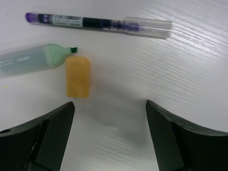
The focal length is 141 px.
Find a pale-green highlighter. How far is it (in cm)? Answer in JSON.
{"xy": [35, 60], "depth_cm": 13.7}
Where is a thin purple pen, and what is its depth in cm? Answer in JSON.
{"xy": [96, 24], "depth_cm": 13.0}
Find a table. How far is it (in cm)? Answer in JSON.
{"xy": [110, 104], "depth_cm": 15.3}
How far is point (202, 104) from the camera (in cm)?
14.4
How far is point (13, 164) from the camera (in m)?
0.06
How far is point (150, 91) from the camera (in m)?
0.15
